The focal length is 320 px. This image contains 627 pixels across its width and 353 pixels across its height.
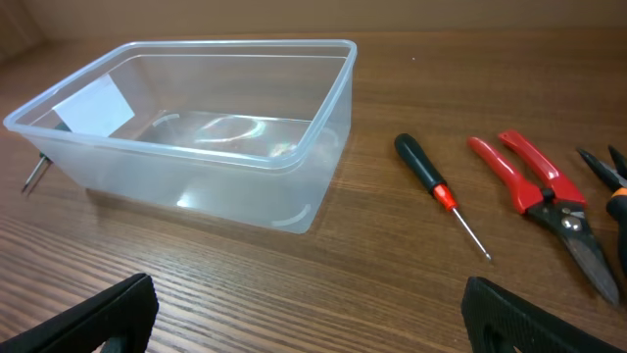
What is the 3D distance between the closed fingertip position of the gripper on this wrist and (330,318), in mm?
146

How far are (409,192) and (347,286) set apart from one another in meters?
0.108

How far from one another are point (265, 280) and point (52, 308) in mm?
181

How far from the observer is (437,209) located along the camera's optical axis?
0.276 metres

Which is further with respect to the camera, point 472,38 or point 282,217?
point 472,38

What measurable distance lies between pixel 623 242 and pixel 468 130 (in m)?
0.161

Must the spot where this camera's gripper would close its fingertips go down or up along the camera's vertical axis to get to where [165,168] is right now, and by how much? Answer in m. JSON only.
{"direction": "up", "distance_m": 0.040}

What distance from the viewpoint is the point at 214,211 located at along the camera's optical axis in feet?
0.964

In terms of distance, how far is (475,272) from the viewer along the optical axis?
232 mm

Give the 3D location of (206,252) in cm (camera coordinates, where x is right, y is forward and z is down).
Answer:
(-9.2, 28.0, 6.8)

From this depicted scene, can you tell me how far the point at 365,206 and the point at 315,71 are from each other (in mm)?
155

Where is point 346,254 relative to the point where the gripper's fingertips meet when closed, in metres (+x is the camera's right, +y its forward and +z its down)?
(0.029, 0.163, 0.029)

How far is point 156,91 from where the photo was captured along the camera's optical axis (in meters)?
0.438

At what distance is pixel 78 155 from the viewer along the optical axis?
28.6cm

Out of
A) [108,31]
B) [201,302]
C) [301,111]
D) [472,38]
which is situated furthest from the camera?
[108,31]

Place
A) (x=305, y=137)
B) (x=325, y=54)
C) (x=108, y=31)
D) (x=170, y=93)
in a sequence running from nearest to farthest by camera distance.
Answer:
(x=305, y=137) → (x=325, y=54) → (x=170, y=93) → (x=108, y=31)

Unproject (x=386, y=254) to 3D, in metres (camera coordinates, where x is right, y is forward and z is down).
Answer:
(0.060, 0.253, 0.063)

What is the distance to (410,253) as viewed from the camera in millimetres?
250

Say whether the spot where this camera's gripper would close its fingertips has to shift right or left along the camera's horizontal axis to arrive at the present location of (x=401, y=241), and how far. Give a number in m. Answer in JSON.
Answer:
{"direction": "right", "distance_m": 0.074}

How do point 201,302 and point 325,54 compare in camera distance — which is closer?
point 201,302

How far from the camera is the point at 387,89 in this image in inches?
16.72

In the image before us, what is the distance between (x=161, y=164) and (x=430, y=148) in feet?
0.841

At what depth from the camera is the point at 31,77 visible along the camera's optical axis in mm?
663

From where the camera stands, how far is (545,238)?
0.242m

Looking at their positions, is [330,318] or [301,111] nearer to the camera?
[330,318]

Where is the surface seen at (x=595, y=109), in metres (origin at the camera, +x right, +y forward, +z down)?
(0.304, 0.336, -0.071)

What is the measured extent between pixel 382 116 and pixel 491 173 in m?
0.139
